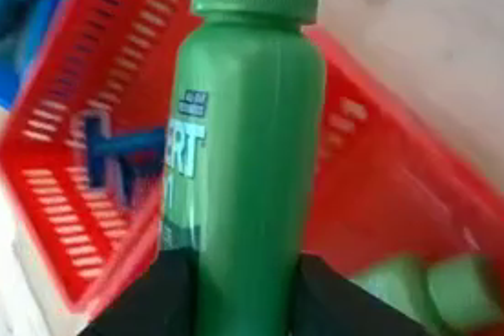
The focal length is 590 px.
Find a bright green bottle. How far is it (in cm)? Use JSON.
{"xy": [249, 68], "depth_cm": 9.0}
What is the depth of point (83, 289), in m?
0.28
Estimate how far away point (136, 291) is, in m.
0.09
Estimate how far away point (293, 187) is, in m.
0.10
